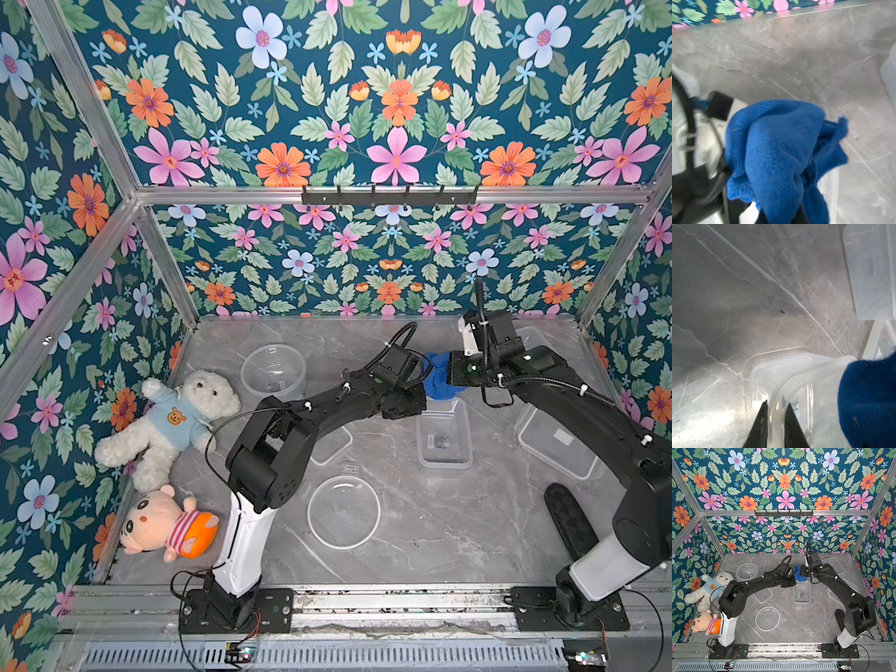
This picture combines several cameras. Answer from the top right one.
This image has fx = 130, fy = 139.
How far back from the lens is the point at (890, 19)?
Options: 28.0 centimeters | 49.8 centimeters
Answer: 28.0 centimeters
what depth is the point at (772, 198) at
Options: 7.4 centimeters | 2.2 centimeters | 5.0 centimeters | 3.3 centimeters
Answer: 7.4 centimeters
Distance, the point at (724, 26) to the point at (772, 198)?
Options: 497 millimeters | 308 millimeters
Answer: 497 millimeters
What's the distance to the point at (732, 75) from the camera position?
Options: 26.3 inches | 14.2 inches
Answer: 14.2 inches
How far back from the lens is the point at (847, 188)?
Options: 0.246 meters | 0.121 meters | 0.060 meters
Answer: 0.246 meters
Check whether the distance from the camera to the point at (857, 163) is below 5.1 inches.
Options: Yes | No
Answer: No
